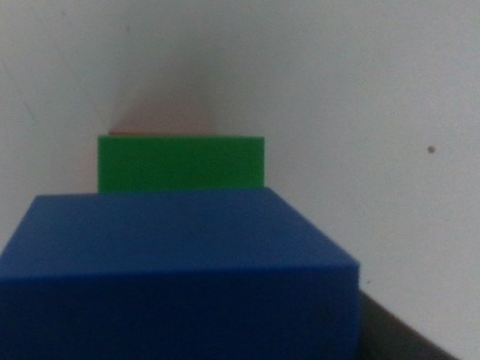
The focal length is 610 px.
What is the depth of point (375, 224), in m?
0.28
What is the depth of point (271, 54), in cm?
27.8
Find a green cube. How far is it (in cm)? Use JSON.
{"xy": [148, 162], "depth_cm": 17.8}
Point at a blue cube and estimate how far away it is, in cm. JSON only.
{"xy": [173, 293], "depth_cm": 10.1}
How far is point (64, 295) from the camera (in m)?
0.10
